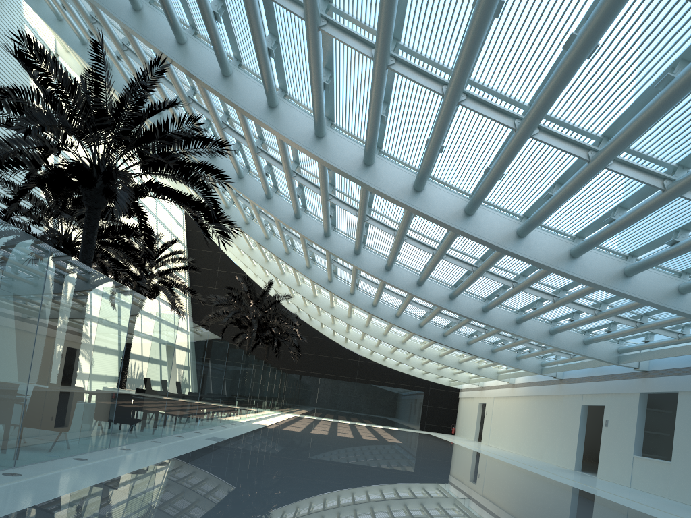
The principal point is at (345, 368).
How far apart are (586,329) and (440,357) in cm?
1234

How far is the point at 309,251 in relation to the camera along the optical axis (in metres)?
20.7

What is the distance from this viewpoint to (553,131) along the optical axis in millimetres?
6973

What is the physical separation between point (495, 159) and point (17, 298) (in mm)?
6529

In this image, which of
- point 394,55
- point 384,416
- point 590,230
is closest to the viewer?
point 394,55

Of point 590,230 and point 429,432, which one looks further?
point 429,432

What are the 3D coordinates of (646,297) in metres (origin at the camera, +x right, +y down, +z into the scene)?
(5.06, -1.20, 9.91)

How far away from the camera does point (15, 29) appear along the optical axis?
19593 millimetres

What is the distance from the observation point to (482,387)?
34.5m

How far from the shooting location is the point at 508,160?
767 cm

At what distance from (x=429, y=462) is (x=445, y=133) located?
9987 millimetres

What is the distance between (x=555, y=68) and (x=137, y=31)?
741 cm

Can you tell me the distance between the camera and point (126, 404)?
33.5 feet

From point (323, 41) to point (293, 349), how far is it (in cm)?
2958

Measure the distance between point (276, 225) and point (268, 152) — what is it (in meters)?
5.08

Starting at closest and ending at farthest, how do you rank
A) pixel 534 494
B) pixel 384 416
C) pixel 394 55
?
pixel 394 55 → pixel 534 494 → pixel 384 416

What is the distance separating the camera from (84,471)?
7383 millimetres

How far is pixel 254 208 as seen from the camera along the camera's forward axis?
18.6 meters

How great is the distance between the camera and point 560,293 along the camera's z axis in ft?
42.8

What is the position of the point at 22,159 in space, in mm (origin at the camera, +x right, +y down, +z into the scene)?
(-5455, -3531, 9939)

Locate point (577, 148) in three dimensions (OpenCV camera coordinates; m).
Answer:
(2.77, -2.63, 7.04)

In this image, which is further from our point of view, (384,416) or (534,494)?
(384,416)

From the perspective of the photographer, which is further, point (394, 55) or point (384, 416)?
point (384, 416)
